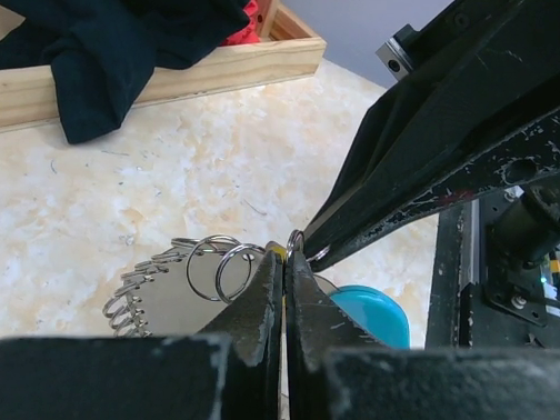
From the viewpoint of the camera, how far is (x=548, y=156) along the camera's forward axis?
0.124m

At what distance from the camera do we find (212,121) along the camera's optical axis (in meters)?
0.485

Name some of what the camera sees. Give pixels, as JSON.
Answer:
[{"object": "keyring", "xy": [213, 267]}]

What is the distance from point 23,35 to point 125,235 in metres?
0.266

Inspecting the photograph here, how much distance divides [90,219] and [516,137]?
32.2 centimetres

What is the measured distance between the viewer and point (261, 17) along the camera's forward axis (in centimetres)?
62.0

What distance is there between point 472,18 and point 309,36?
0.488m

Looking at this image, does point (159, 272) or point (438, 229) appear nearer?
point (159, 272)

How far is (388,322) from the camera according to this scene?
0.525 feet

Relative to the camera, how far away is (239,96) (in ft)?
1.754

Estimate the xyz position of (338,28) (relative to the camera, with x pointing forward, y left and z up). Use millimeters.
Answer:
(697, -94, 294)

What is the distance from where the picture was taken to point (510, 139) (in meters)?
0.126

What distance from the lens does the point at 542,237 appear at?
1.448 feet

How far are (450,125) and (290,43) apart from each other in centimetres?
46.0

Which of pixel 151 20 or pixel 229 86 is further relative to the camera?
pixel 229 86

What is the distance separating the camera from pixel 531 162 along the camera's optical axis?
0.417ft

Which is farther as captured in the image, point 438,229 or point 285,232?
point 438,229

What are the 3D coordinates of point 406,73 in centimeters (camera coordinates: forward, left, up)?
(18.0, -5.3, 5.7)
